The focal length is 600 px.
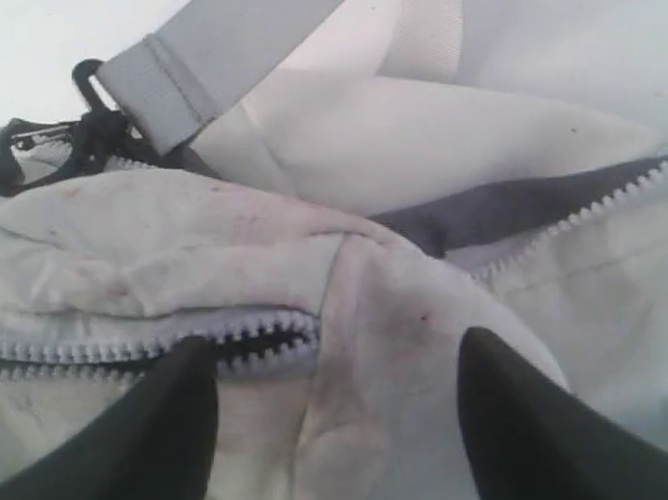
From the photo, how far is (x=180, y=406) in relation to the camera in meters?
0.10

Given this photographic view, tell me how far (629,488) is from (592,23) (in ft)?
0.62

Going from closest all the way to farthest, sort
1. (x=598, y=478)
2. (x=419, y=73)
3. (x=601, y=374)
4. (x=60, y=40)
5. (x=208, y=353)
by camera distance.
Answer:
(x=598, y=478), (x=208, y=353), (x=601, y=374), (x=419, y=73), (x=60, y=40)

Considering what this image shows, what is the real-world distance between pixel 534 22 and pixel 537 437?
18.3cm

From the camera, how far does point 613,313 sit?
18.1 cm

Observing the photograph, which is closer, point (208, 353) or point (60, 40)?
point (208, 353)

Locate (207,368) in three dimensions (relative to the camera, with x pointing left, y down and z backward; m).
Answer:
(0.024, 0.022, -0.112)

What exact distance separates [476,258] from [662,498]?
0.13 metres

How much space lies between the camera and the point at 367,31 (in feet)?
0.84

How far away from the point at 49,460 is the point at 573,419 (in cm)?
6.9

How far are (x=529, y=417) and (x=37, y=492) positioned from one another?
0.06 m

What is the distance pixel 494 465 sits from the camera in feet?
0.33

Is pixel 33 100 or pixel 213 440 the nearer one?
pixel 213 440

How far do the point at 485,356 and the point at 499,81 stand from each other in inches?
5.84

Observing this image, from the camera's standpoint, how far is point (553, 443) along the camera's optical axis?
7.9cm

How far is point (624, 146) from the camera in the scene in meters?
0.19

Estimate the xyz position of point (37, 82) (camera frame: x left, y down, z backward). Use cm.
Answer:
(17.5, -9.9, -35.2)

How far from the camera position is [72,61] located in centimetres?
34.1

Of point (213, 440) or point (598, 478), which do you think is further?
point (213, 440)

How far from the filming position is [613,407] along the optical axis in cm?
17.0

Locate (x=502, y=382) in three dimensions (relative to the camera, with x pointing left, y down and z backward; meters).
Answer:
(-0.026, 0.020, -0.095)

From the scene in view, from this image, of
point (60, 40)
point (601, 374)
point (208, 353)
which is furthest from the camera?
point (60, 40)

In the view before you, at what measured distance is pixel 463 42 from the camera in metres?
0.23
